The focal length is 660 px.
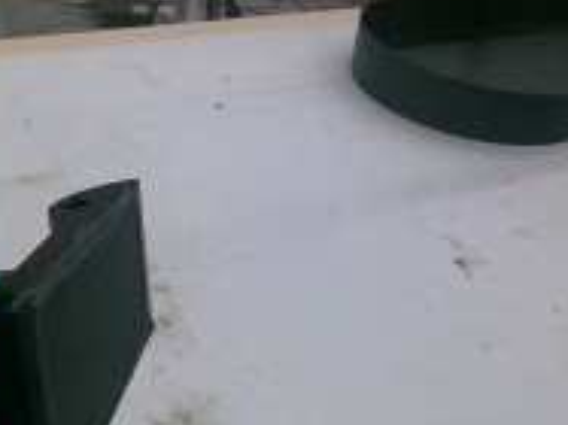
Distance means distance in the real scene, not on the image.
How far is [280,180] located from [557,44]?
315 mm

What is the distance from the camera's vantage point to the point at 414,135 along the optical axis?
0.341m

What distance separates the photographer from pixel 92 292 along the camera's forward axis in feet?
0.277

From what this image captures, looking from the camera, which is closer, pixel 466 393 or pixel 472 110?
pixel 466 393

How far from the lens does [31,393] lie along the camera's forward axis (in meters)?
0.072

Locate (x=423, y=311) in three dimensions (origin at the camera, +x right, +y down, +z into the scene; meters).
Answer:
(0.050, 0.035, 0.231)

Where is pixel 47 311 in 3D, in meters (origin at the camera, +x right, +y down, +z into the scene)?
(-0.026, 0.011, 0.073)

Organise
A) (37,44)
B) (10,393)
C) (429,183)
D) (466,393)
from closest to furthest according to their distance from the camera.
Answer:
(10,393) < (466,393) < (429,183) < (37,44)

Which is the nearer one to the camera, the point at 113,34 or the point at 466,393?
the point at 466,393

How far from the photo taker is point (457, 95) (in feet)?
1.096

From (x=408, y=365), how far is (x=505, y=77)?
0.279 m

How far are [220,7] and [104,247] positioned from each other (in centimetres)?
115.6

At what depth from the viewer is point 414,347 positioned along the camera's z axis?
215 millimetres

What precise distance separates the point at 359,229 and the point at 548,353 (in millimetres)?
87

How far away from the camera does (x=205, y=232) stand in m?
0.255

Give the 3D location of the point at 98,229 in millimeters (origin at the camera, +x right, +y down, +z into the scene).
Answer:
(-24, 2, 88)

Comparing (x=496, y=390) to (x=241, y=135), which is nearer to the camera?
(x=496, y=390)

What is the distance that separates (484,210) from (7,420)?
0.815 feet

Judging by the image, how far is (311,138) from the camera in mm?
327

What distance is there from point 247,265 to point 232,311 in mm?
25

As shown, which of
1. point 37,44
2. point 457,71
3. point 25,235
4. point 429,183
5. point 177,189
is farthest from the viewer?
point 457,71

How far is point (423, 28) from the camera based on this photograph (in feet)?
1.504

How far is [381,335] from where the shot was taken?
0.219 metres
